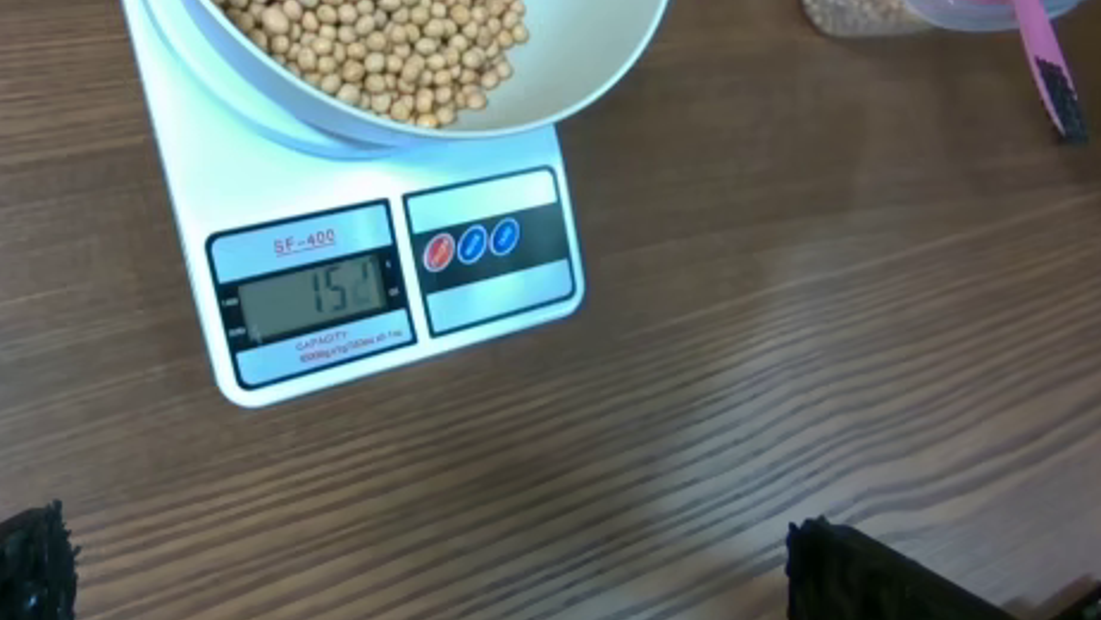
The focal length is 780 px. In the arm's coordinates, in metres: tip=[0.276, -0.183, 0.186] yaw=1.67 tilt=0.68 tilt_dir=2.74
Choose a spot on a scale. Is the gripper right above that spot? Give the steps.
Scale: at (377, 256)
Going straight down, the gripper lands at: (247, 442)
Offset right in the image ≈ 0.042 m
Offset up in the image ≈ 0.068 m
Image right, in the arm's axes = (cos(yaw), sin(yaw)) = (cos(1.67), sin(1.67)) = (-0.099, 0.995)
Image up, in the arm's axes = (-sin(yaw), cos(yaw)) = (-0.995, -0.099)
Move = offset right * image right + offset up * image up = 0.042 * (-0.099, 0.995) + 0.068 * (-0.995, -0.099) = (-0.072, 0.035) m
Target = tip + move = (0.276, -0.183) + (-0.072, 0.035) = (0.204, -0.148) m
Length of the move = sqrt((-0.072)^2 + 0.035^2) = 0.080 m
Lined up (within 0.02 m)? 0.080 >= 0.02, so no
